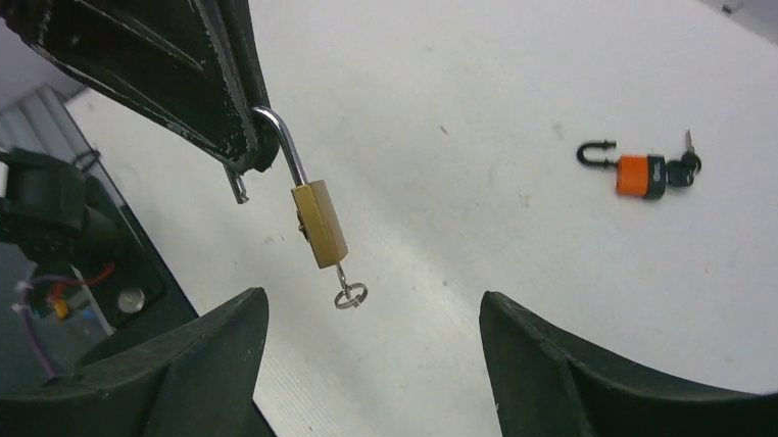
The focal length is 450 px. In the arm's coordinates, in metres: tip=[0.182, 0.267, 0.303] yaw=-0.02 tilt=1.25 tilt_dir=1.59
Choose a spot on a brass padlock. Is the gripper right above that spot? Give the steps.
Brass padlock: pixel (320, 229)
Spot straight below the gripper: (419, 376)
Error right in the image ≈ -0.021 m
Error up in the image ≈ 0.029 m
Image right, in the arm's axes = (cos(yaw), sin(yaw)) = (cos(-0.02), sin(-0.02)) = (1.000, -0.020)
Image up, in the arm's axes = (-sin(yaw), cos(yaw)) = (0.020, 1.000)
Move = error right × image right + error up × image up = -0.021 × (1.000, -0.020) + 0.029 × (0.020, 1.000) = (-0.020, 0.029) m
Goal = tip + move = (0.182, 0.267) + (-0.020, 0.029) = (0.162, 0.296) m
Distance to move = √((-0.020)² + 0.029²) = 0.035 m
Lined up (within 0.02 m)? 0.035 ≥ 0.02, so no
